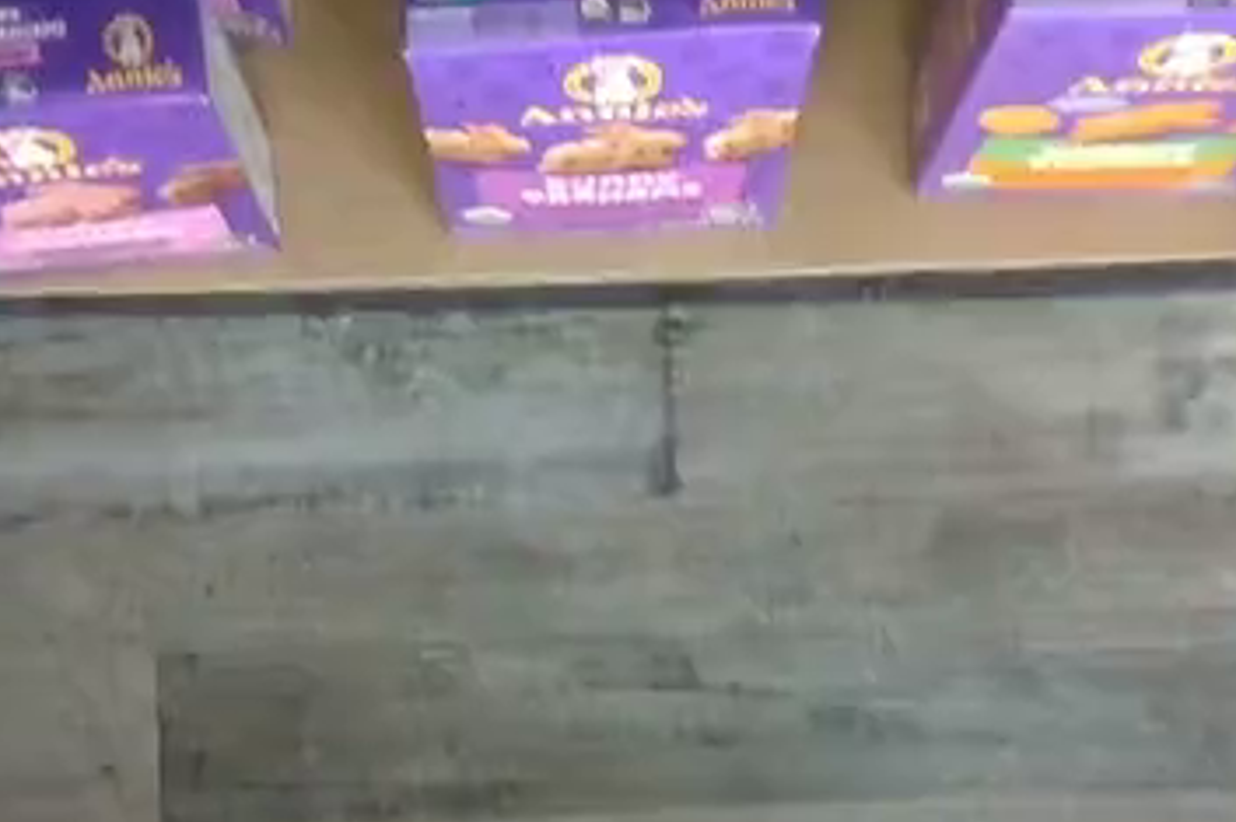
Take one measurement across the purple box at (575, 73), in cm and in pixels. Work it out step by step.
Physical size ≈ 13.6 cm
Edge pixels: (415, 80), (811, 63)
Size in the image = √((811 − 415)² + (80 − 63)²) = 396 px
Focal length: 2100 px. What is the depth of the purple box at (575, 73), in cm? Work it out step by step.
Depth = focal length × physical size ÷ size in the image = 2100 × 13.6 ÷ 396 = 72.1 cm
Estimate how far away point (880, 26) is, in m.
0.902
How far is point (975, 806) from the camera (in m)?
0.946
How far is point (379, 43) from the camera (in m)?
0.906
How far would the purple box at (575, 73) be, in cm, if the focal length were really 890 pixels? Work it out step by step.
Depth = focal length × physical size ÷ size in the image = 890 × 13.6 ÷ 396 = 30.6 cm
